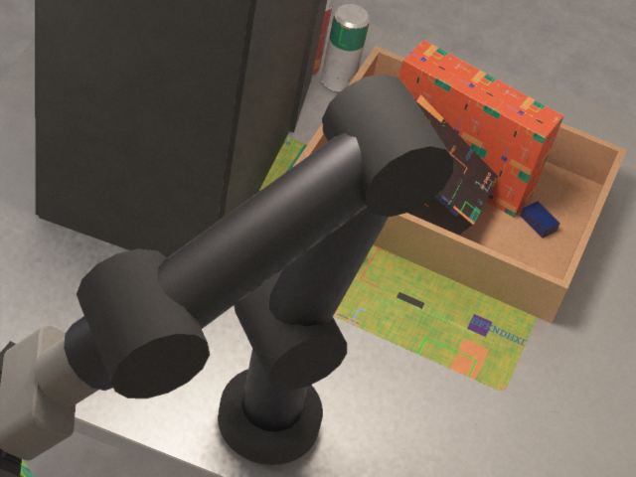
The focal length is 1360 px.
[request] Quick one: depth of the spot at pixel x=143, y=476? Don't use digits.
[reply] two hundred thirty-five centimetres
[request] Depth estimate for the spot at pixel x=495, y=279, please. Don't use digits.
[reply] one hundred eighty-one centimetres
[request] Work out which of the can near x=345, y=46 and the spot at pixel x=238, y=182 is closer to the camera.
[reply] the spot at pixel x=238, y=182
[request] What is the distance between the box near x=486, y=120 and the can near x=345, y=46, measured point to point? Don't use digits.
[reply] twenty-six centimetres
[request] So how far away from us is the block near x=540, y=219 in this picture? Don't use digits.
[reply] one hundred ninety-two centimetres
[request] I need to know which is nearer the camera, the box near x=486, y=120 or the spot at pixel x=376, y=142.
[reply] the spot at pixel x=376, y=142
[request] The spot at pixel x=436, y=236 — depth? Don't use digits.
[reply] one hundred eighty centimetres
